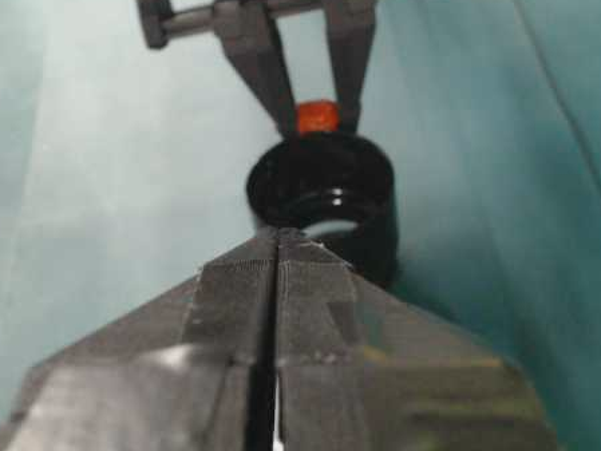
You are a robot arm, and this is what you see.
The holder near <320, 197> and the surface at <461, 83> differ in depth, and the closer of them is the holder near <320, 197>.
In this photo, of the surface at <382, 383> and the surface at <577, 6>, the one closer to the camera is the surface at <382, 383>.
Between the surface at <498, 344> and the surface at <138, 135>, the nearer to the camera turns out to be the surface at <498, 344>.
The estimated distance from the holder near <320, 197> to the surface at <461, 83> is 15 centimeters.
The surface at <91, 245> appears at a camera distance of 49 centimeters.
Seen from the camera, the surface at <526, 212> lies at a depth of 45 centimeters.
